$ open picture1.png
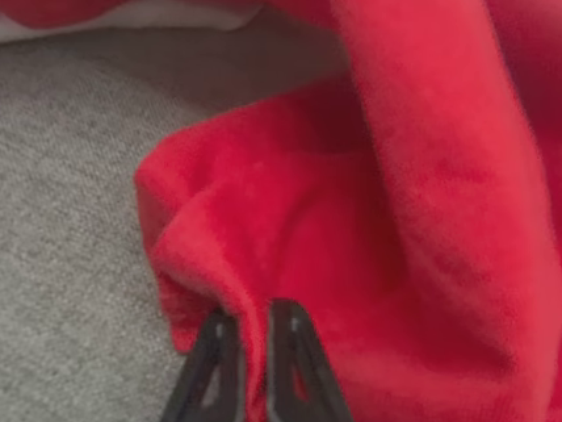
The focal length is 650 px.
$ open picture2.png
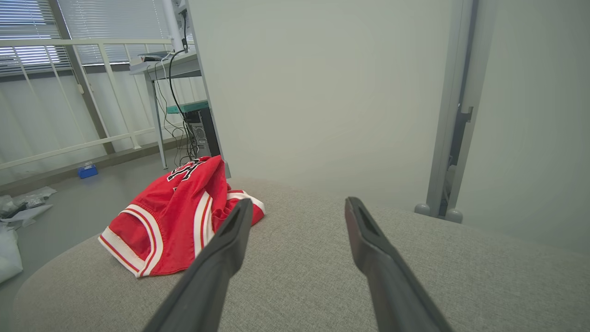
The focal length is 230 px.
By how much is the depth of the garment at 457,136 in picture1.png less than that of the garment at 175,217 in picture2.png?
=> 24.9 cm
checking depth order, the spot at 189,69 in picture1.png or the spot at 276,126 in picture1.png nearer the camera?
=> the spot at 276,126 in picture1.png
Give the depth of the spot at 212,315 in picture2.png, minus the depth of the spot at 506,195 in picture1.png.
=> -2.2 cm
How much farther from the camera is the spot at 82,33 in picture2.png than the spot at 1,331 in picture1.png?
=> 175.1 cm
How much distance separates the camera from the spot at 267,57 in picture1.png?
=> approx. 14.8 cm
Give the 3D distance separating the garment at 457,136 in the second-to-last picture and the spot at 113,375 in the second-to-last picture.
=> approx. 5.9 cm
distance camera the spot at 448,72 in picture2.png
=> approx. 49.9 cm
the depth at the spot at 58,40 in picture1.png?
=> approx. 14.0 cm
